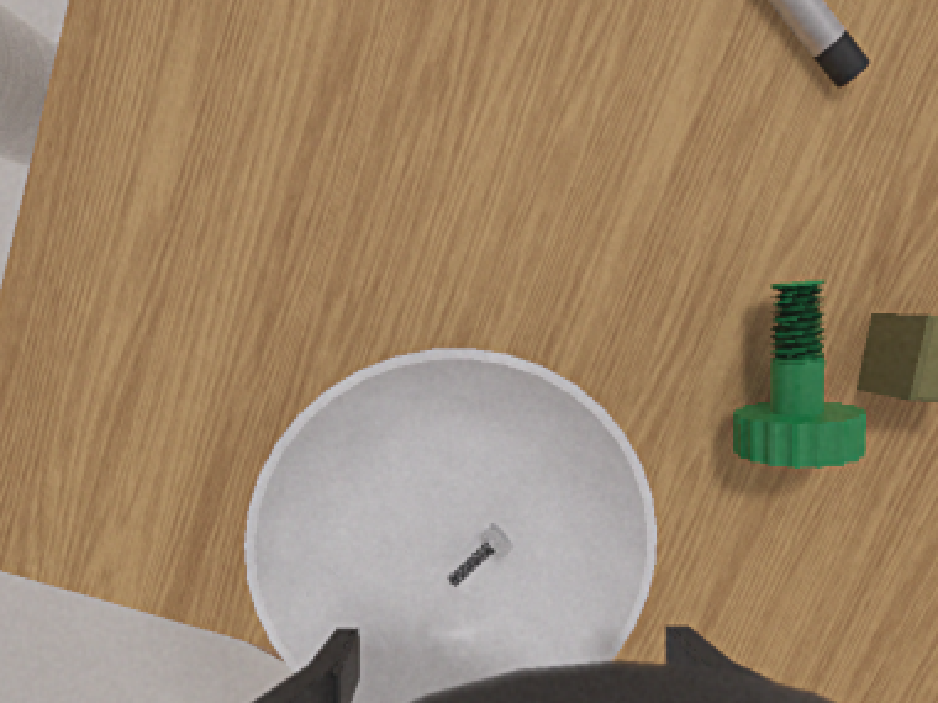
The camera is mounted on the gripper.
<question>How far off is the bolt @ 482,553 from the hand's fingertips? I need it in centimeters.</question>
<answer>about 7 centimeters</answer>
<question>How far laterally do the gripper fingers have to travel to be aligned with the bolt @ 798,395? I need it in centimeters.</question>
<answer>right 9 centimeters</answer>
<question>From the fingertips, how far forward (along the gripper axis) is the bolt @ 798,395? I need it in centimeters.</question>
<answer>about 5 centimeters</answer>
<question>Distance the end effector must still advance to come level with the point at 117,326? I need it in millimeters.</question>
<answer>about 56 millimeters</answer>
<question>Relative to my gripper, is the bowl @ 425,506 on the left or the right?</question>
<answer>left</answer>
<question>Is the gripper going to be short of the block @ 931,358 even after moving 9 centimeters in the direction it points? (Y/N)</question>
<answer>N</answer>
